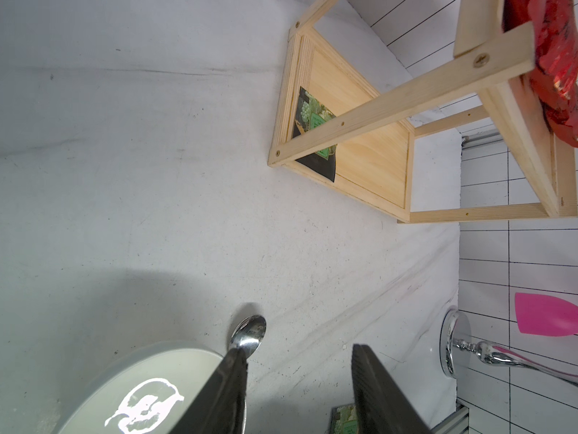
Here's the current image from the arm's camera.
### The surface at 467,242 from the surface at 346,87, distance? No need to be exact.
61cm

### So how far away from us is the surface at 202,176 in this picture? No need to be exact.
24cm

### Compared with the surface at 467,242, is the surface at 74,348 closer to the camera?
yes

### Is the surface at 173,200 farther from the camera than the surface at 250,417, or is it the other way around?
the surface at 250,417

